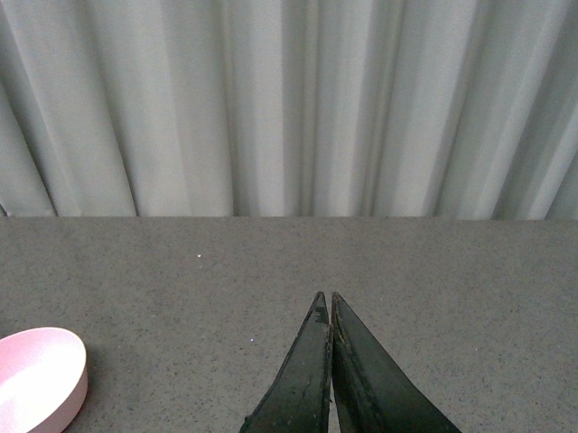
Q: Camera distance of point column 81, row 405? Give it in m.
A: 0.349
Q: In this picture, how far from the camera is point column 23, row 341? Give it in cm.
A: 36.7
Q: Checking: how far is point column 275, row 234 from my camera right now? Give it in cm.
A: 60.5
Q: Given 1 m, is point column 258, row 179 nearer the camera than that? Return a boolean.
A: True
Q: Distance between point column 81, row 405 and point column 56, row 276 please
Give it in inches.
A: 9.2
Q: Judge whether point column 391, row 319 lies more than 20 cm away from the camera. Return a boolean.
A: True
